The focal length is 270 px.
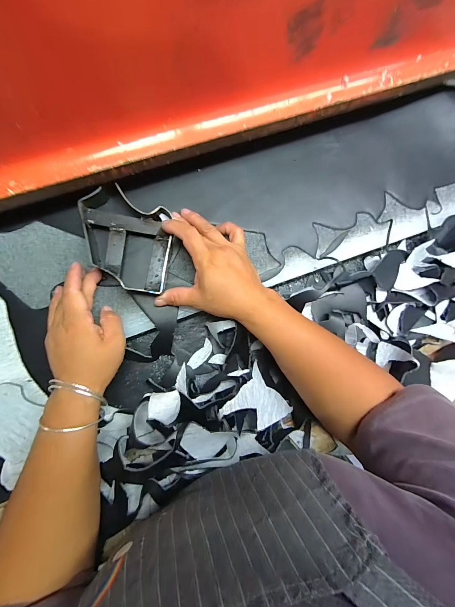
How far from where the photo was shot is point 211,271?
0.312 m

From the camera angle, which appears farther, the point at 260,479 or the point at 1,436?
the point at 1,436

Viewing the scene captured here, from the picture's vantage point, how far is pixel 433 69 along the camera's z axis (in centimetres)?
35.1

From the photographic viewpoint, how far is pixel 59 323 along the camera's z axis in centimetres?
29.4

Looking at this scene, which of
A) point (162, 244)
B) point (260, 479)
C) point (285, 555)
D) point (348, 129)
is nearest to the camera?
point (285, 555)

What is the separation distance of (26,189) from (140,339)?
217mm

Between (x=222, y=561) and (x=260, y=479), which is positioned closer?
(x=222, y=561)

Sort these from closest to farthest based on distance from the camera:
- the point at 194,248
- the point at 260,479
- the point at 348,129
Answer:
the point at 260,479 < the point at 194,248 < the point at 348,129

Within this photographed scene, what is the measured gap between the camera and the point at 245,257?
34.7 centimetres

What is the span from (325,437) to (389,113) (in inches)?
18.87

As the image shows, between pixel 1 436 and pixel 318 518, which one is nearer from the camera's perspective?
pixel 318 518

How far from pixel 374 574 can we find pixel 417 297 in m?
0.386

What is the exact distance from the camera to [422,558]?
0.487 feet

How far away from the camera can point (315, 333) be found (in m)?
0.320

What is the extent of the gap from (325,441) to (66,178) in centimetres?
43.6

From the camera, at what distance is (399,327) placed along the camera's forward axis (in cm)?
41.1

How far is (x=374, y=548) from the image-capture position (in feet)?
0.511

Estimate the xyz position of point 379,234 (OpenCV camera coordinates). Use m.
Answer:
(0.228, -0.104, 0.410)

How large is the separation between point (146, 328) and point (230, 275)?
13.5cm

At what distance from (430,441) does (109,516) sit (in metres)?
0.341

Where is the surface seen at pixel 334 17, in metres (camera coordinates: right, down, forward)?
(0.096, -0.257, 0.246)

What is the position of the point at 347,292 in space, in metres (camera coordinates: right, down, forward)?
(0.188, -0.017, 0.426)

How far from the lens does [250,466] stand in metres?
0.247
